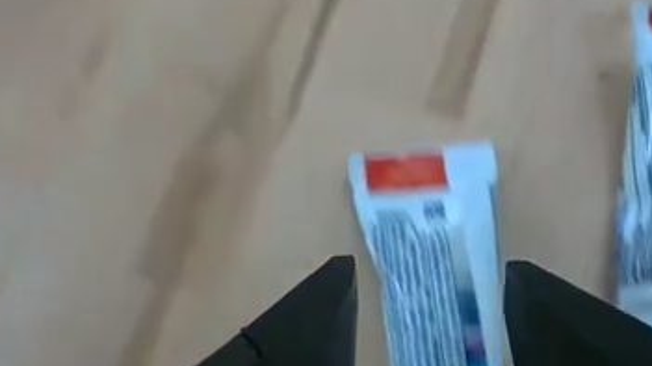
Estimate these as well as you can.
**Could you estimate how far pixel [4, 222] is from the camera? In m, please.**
0.154 meters

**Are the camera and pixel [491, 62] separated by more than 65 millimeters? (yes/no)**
Yes

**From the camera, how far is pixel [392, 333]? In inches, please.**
5.4 inches

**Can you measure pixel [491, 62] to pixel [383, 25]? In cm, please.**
3.1 centimeters

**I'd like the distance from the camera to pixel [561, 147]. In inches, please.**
6.1 inches

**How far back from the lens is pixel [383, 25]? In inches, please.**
6.5 inches

